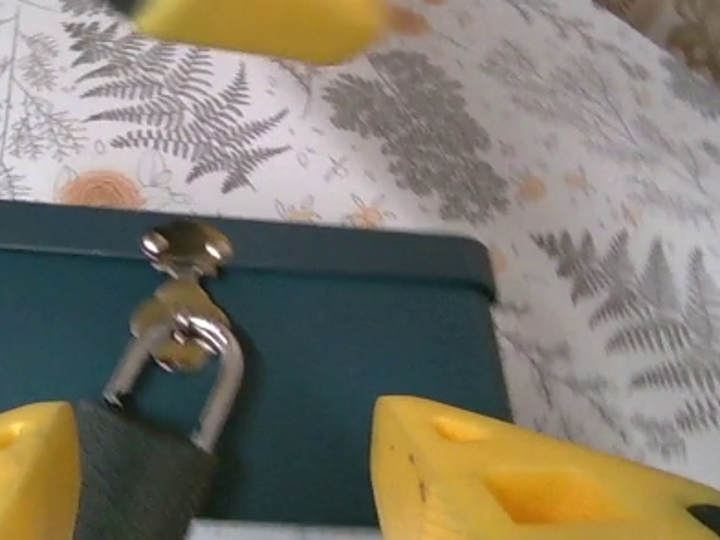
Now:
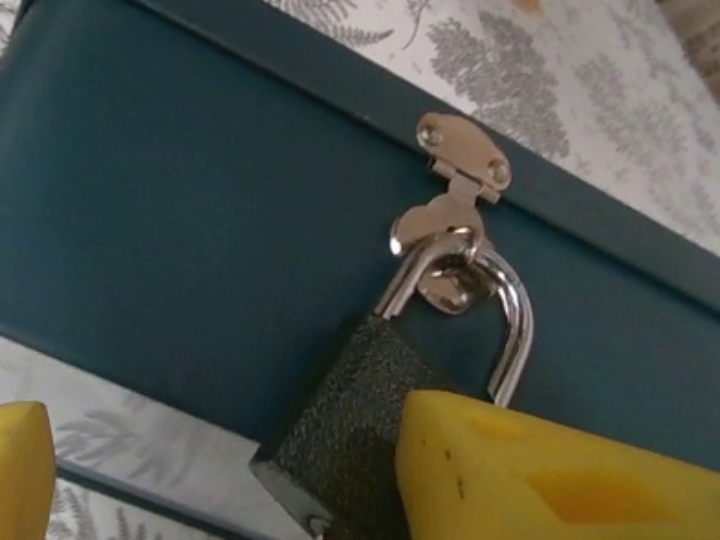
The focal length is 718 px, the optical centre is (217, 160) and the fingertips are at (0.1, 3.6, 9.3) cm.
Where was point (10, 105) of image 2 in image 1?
out of view
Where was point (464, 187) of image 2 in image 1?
[184, 272]
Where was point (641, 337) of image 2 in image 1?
[384, 325]
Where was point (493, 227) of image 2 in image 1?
[225, 291]
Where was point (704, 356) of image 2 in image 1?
[451, 318]
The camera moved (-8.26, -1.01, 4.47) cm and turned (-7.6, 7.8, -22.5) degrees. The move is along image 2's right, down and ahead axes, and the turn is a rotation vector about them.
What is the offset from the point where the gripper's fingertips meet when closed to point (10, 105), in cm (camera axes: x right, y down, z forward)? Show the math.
In image 1: out of view, so can't triangulate
Depth ≈ 10.9 cm
Right of the camera = (x - centre x) × depth / focal length = (10 - 217) × 10.9 / 718 = -3.1 cm
Down from the camera = (y - centre y) × depth / focal length = (105 - 160) × 10.9 / 718 = -0.8 cm
Offset = (right, down, depth) - fingertips = (-3.1, -0.8, 10.9) - (0.1, 3.6, 9.3) = (-3.2, -4.4, 1.6) cm
Between the fingers? no
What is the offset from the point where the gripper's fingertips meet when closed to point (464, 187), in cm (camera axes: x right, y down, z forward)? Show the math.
In image 1: (184, 272)
Lens distortion: small
Corrected for the turn = (184, 272) rotated by (7.6, -7.8, 22.5) degrees = (66, 139)
Shift in x = 66 - 464 = -398 px
Pixels from centre = 66 - 217 = -151 px
Depth = (focal length × move right - pixels from centre × move ahead) / shift = (718 × (-8.26) - (-151) × 4.47) / (-398) = (-5930.68 - (-674.97)) / (-398) = -5255.71 / (-398) = 13.2 cm
Right of the camera = (x - centre x) × depth / focal length = (464 - 217) × 13.2 / 718 = 4.5 cm
Down from the camera = (y - centre y) × depth / focal length = (187 - 160) × 13.2 / 718 = 0.5 cm
Offset = (right, down, depth) - fingertips = (4.5, 0.5, 13.2) - (0.1, 3.6, 9.3) = (4.4, -3.1, 3.9) cm
Between the fingers? no
